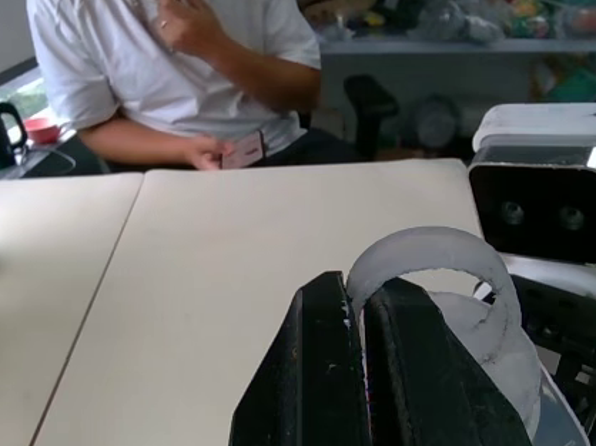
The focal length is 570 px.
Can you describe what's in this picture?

A black gripper holds a whitish, translucent ring-shaped object over a pale tabletop, with someone in a white shirt sitting on the far side and cluttered shelves behind.

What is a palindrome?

It's a word or phrase that reads the same forwards and backwards, such as "level".

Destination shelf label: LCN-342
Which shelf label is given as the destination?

LCN-342

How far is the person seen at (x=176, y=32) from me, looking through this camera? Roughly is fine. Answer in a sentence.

The depth is 891 millimeters.

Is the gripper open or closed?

Closed, or nearly so

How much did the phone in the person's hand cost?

Can't tell from the photo

